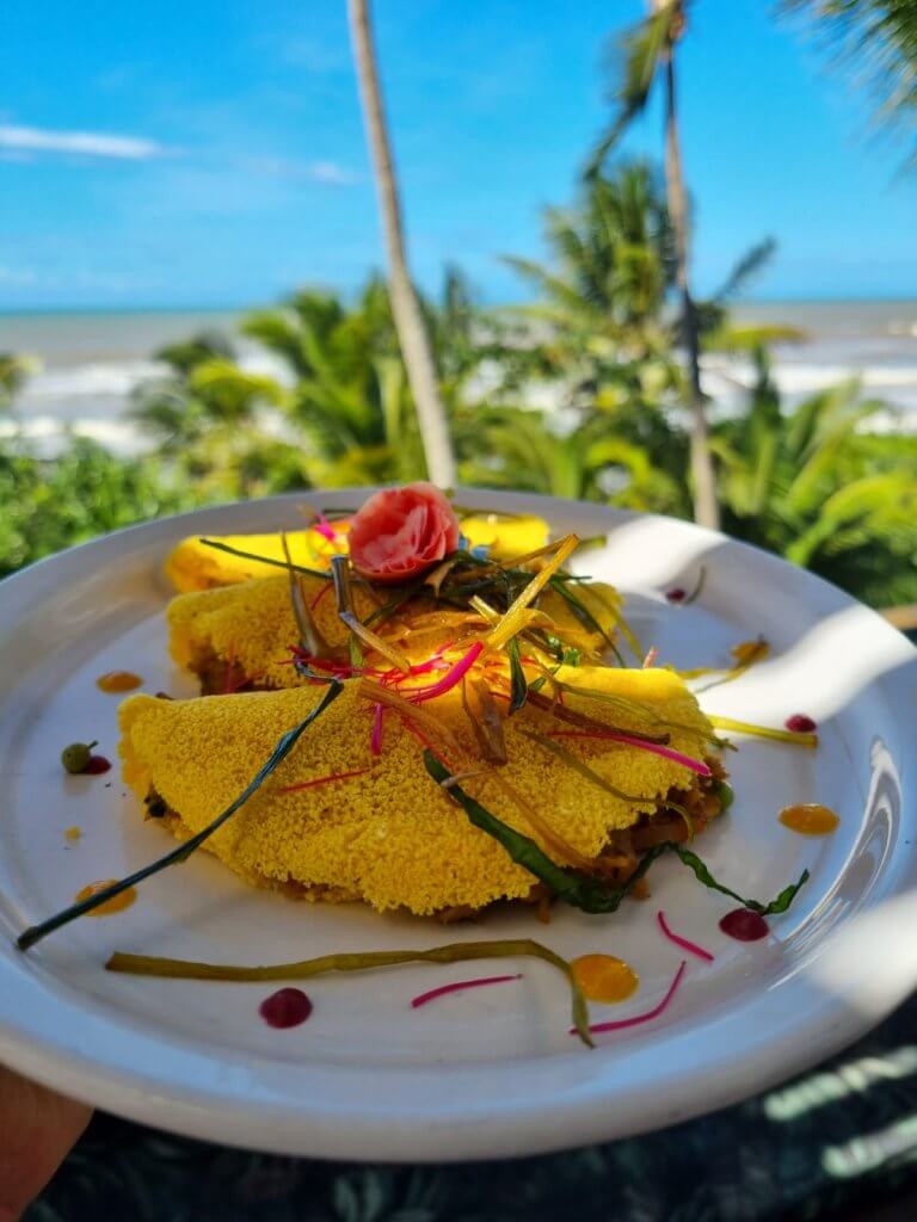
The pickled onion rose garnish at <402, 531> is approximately 3.7 centimetres in width.
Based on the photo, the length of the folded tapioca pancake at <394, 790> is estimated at 13.9 centimetres.
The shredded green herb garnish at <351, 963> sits 25.7 centimetres from the camera.
